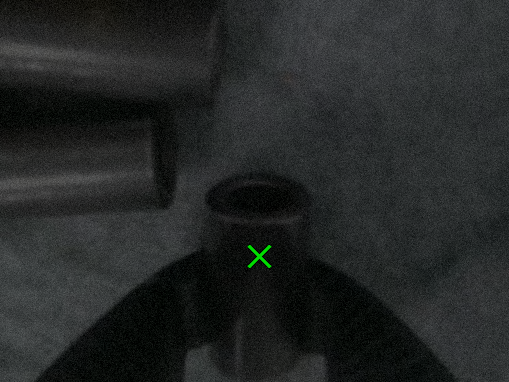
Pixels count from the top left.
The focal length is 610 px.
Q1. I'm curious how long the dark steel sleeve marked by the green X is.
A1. 38 millimetres.

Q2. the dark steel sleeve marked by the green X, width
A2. 17 millimetres.

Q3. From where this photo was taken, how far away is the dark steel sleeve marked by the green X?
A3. 100 millimetres.

